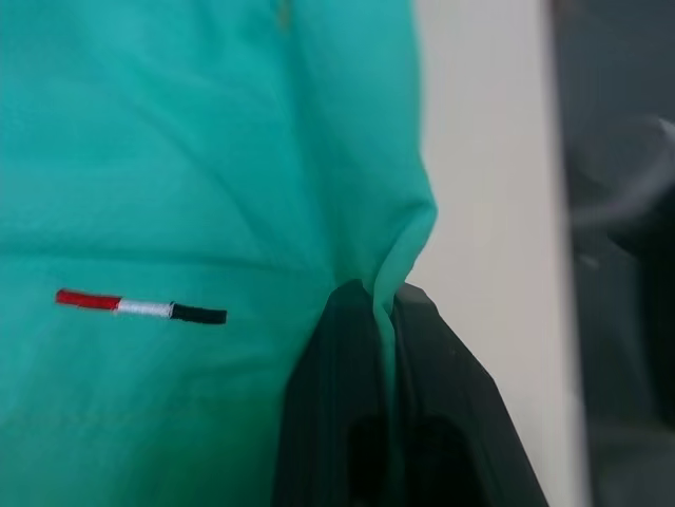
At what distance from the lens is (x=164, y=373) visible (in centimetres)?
8.6

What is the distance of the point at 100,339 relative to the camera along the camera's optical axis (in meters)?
0.088

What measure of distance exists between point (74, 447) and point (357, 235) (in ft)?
0.234

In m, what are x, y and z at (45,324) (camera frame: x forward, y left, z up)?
(0.087, 0.063, -0.015)

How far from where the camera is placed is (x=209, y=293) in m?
0.095

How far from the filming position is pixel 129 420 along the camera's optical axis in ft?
0.271

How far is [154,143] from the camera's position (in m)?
0.106

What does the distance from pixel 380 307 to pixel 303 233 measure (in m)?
0.033

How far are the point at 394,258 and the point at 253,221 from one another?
0.038 metres

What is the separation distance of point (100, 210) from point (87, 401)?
4.3 centimetres

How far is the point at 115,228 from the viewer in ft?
0.317

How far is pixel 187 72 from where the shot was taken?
11.2 cm

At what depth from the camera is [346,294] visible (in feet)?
0.256

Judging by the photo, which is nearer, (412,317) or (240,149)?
(412,317)

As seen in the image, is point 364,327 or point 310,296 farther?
point 310,296

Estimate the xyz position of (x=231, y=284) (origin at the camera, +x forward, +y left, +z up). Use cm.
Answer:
(9.7, 2.5, -0.7)

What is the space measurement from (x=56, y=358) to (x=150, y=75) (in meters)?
0.076

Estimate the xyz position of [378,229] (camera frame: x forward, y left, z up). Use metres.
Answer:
(0.090, -0.008, 0.006)

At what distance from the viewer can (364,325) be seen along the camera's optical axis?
0.231ft

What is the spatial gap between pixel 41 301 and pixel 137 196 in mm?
31
